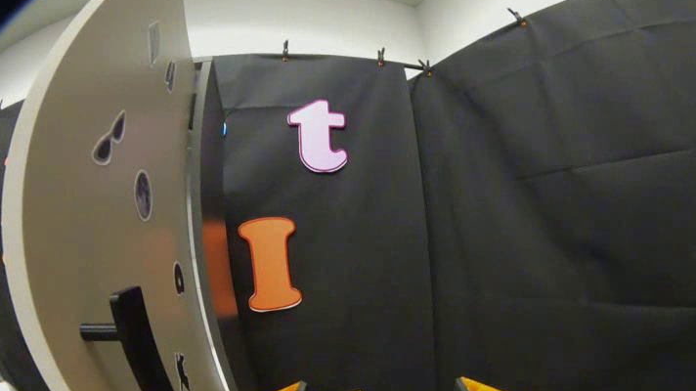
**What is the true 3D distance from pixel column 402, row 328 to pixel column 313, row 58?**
337 millimeters.

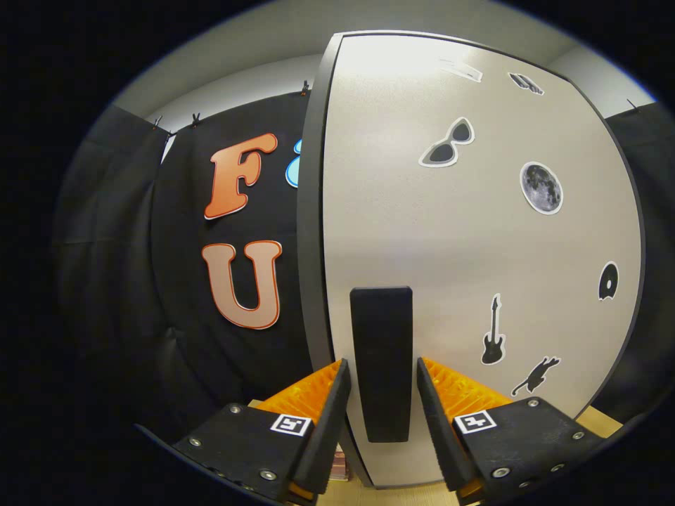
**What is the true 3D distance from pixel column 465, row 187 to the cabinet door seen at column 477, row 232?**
36 millimeters.

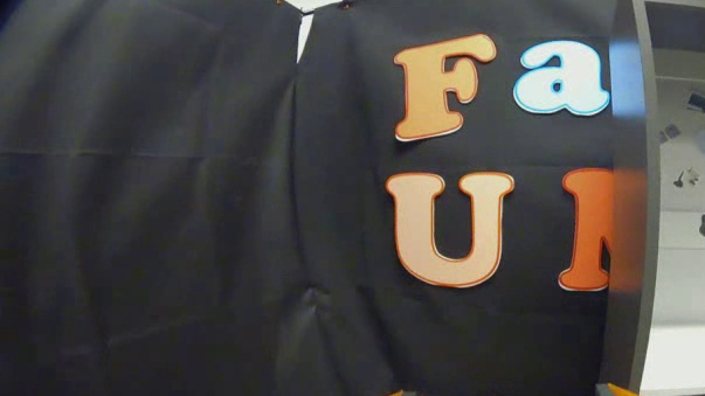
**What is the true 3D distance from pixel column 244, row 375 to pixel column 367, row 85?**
939 millimeters.

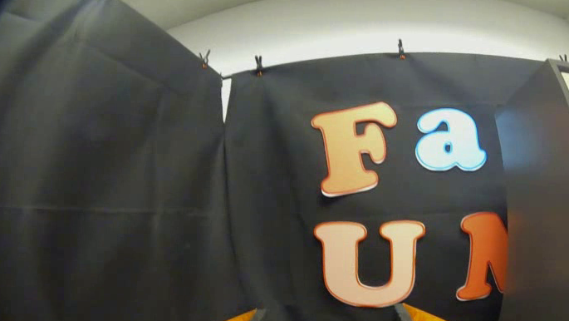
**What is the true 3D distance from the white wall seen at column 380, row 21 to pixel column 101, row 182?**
1429 millimeters.

